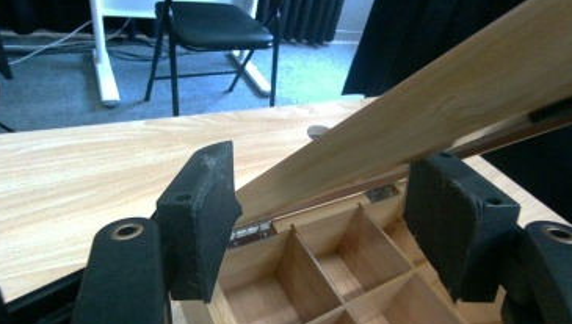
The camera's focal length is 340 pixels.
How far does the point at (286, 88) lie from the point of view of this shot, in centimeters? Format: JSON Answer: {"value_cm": 183.6}
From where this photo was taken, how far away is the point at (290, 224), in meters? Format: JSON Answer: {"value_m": 0.259}
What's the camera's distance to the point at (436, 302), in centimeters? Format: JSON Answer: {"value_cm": 23.9}
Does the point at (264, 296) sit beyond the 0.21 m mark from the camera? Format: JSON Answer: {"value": true}
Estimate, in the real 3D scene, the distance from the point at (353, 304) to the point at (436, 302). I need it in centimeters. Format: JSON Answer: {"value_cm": 6.5}
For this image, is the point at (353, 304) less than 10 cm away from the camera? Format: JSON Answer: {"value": false}
